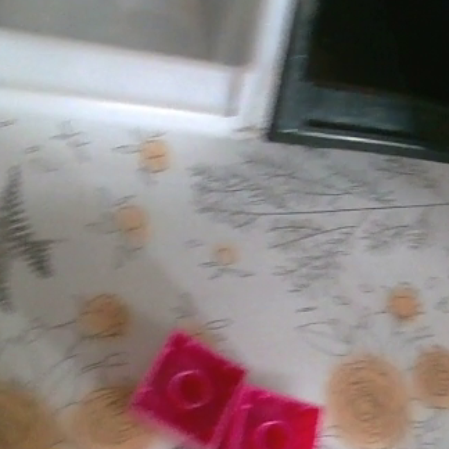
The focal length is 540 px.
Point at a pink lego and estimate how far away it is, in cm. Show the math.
Position in the image: (190, 390)
Edges: (150, 369), (229, 415)
Size in the image = sqrt((229 - 150)**2 + (415 - 369)**2) = 91 px
Actual size ~ 3.1 cm
Distance = focal length * actual size / size in the image = 540 * 3.1 / 91 = 18.4 cm
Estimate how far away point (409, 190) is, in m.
0.29
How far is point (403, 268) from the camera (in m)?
0.27
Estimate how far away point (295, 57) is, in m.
0.22
